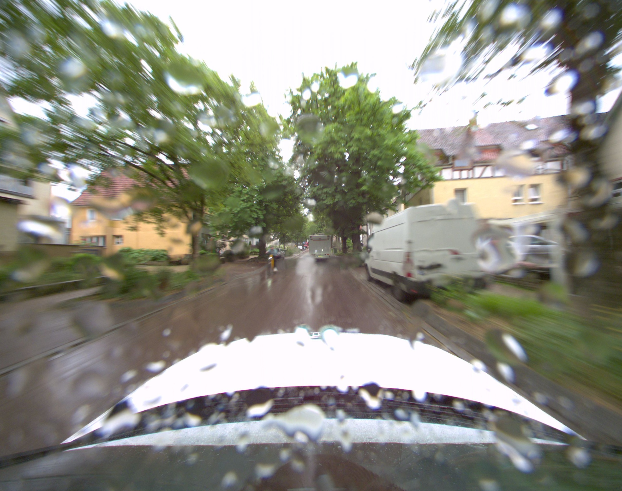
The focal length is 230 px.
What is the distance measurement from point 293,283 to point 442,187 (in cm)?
1311

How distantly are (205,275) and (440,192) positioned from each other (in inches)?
620

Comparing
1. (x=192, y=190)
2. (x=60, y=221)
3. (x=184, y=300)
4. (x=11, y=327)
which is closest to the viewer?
(x=11, y=327)

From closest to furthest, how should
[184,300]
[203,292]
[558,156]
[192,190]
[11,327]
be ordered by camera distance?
1. [558,156]
2. [11,327]
3. [184,300]
4. [203,292]
5. [192,190]

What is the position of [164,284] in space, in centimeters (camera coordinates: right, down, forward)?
(-475, 127, 735)

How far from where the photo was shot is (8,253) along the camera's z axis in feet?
30.7

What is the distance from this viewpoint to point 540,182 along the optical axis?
609 inches

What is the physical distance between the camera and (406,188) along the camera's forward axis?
14167mm

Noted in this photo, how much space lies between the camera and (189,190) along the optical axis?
9813 mm

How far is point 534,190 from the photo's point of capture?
15804mm

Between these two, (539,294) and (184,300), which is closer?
(539,294)

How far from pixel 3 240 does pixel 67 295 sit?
5.23 meters

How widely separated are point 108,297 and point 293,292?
5.04 meters

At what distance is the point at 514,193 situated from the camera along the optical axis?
52.0 ft

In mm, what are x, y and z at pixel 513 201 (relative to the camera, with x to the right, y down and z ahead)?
(15900, -3351, 18648)

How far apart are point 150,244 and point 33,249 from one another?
11.5m

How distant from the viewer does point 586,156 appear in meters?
2.80

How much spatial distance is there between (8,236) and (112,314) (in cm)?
868

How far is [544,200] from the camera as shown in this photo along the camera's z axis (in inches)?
604

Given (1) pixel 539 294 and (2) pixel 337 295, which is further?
(2) pixel 337 295

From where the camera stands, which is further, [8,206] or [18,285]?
[8,206]

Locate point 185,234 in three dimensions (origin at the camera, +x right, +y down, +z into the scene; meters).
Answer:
(-11.90, -0.83, 21.29)

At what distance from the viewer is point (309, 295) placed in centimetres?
729
